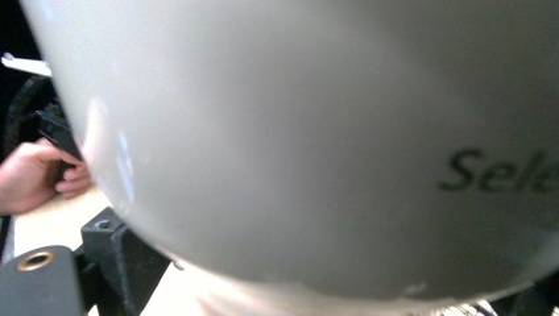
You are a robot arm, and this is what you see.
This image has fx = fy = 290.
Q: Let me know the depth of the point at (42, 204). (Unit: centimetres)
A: Looks like 37.0 cm.
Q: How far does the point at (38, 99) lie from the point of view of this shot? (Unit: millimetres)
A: The depth is 314 mm.
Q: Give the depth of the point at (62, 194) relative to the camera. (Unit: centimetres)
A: 38.9 cm from the camera.
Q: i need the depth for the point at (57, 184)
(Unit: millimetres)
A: 370 mm or so.
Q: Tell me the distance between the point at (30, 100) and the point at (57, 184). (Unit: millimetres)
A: Best guess: 115 mm.
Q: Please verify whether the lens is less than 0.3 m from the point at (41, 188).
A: no
